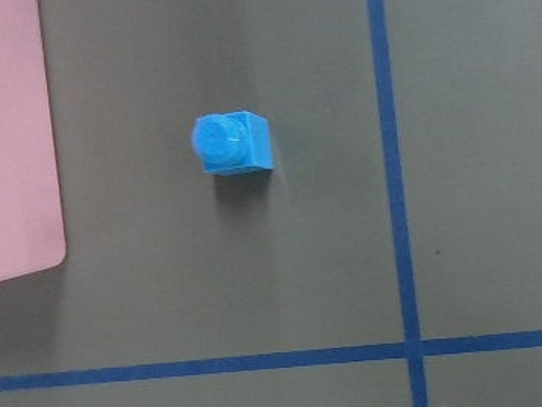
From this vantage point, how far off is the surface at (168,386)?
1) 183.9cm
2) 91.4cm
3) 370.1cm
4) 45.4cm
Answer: 4
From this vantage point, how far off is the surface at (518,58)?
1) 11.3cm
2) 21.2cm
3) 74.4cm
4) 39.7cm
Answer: 4
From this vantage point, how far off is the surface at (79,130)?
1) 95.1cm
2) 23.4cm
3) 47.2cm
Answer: 3
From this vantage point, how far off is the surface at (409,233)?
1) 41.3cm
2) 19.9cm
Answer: 1
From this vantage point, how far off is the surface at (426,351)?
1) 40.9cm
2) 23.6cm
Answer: 1
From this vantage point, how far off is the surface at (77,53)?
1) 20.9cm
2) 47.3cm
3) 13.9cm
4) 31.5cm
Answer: 2
